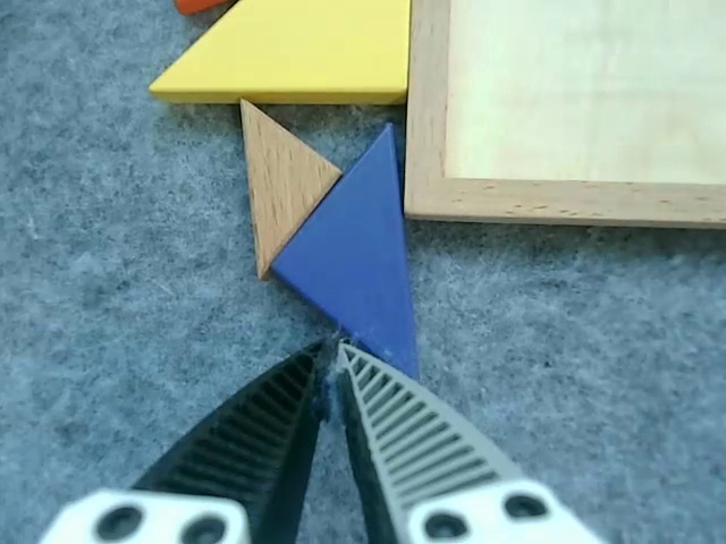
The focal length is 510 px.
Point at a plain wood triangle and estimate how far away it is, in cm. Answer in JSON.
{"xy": [285, 180], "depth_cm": 13.0}
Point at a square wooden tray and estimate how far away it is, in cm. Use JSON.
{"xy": [545, 200], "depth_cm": 12.3}
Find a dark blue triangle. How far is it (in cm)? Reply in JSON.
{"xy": [353, 256], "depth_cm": 12.7}
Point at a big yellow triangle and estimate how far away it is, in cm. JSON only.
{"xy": [306, 52], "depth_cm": 13.2}
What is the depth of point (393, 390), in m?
0.11
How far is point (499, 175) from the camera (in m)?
0.13
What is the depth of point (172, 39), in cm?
14.4
